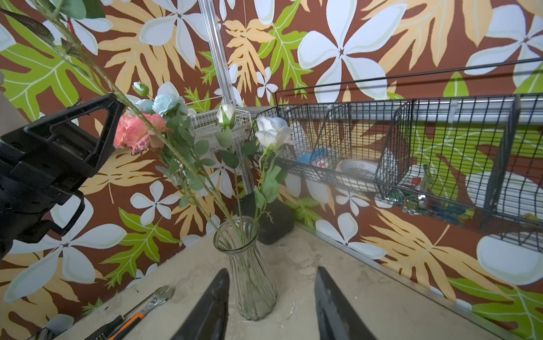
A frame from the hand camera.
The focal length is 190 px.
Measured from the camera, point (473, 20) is 0.259 m away.
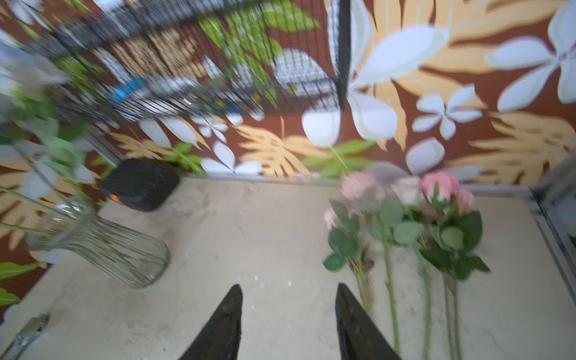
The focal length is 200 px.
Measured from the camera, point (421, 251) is 0.332 m away.
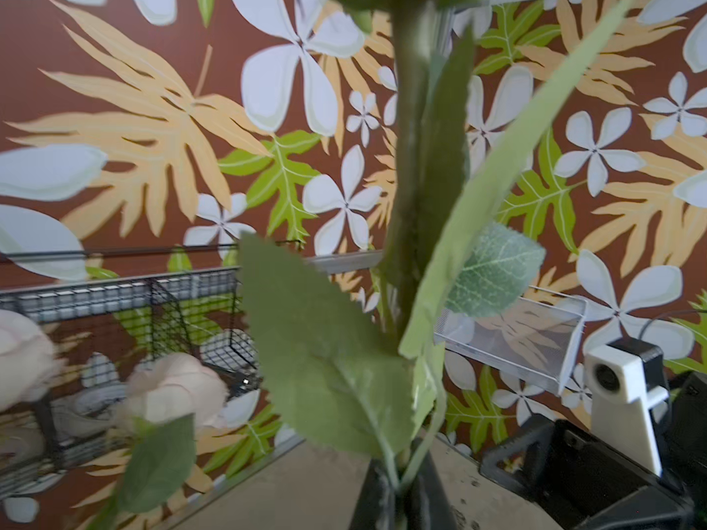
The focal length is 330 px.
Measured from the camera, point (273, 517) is 0.598 m away.
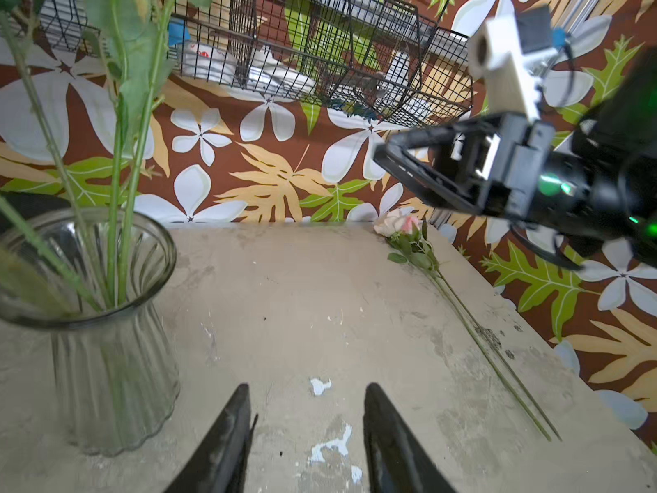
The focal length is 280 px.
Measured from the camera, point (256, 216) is 0.611 m away.
